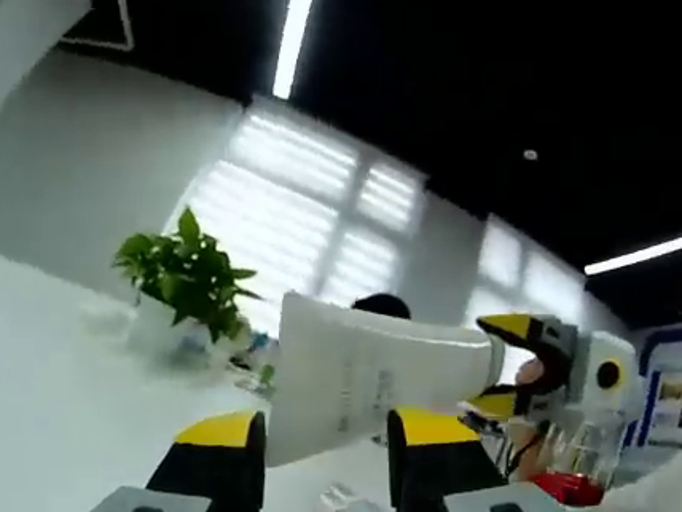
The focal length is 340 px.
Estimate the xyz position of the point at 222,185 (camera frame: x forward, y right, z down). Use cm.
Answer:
(239.6, -88.8, -53.0)

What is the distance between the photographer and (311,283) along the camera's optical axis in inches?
95.25

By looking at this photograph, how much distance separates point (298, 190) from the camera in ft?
8.42

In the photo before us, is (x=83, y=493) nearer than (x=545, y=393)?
Yes

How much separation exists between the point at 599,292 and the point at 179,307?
4459mm

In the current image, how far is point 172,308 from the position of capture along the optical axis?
0.71 m

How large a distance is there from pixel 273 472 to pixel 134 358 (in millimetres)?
406

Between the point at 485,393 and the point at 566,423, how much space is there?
0.12 metres

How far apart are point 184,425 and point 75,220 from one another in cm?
238.8

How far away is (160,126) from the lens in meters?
2.31

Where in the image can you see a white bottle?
[352,374]

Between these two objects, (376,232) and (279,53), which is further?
(376,232)

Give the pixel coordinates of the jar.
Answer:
(576,471)

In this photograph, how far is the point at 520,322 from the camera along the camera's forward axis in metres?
0.22

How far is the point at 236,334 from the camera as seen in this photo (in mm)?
1411

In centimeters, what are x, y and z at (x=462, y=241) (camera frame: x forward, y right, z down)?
(285.0, 107.7, -12.6)

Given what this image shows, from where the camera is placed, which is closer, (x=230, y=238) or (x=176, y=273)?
(x=176, y=273)

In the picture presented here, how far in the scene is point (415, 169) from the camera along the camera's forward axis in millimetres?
2951

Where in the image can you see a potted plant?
(182, 278)

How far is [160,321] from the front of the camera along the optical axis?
0.70m
